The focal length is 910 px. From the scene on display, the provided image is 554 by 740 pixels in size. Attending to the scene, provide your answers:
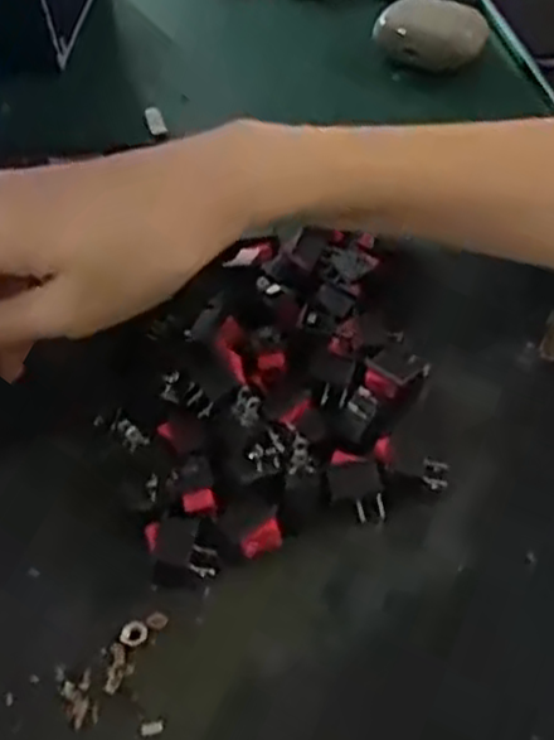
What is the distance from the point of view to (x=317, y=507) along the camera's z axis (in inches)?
12.20

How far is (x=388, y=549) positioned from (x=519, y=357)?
0.10 m

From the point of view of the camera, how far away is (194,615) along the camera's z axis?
29.7cm

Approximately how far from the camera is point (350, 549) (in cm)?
30.4

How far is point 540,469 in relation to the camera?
0.32 metres

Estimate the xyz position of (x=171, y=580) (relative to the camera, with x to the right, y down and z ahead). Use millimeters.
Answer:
(-36, 71, 305)

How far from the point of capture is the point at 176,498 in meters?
0.31

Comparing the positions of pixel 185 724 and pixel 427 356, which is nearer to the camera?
pixel 185 724

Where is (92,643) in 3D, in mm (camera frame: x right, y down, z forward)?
(-60, 89, 294)

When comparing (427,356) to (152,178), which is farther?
(427,356)

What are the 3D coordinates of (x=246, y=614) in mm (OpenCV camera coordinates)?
(-10, 80, 295)

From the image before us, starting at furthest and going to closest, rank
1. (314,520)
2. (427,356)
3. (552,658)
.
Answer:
(427,356)
(314,520)
(552,658)

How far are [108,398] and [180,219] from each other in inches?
3.42

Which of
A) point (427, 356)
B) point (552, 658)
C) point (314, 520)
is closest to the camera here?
point (552, 658)

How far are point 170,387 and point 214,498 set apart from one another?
0.05 m

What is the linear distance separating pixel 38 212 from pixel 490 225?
0.508 feet

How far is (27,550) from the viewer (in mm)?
323

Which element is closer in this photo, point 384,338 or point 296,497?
point 296,497

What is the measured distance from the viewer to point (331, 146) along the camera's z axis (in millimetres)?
305

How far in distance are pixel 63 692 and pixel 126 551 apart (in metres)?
0.05

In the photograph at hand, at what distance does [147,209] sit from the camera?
294 mm

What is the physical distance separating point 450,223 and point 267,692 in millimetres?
171

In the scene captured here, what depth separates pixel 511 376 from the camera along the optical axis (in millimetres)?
347
